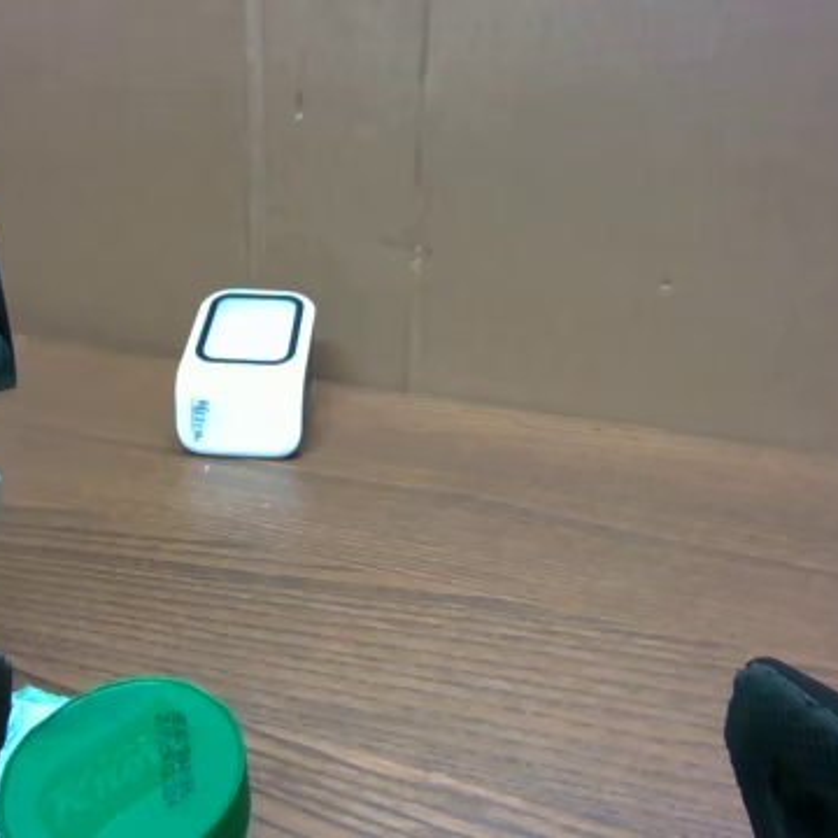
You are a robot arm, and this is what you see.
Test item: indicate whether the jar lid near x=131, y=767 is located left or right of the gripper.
Relative to my fingers, the jar lid near x=131, y=767 is on my left.
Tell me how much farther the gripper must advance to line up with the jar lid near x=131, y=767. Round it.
Along the gripper's pointing direction, the jar lid near x=131, y=767 lies ahead of the fingertips by 0.08 meters.
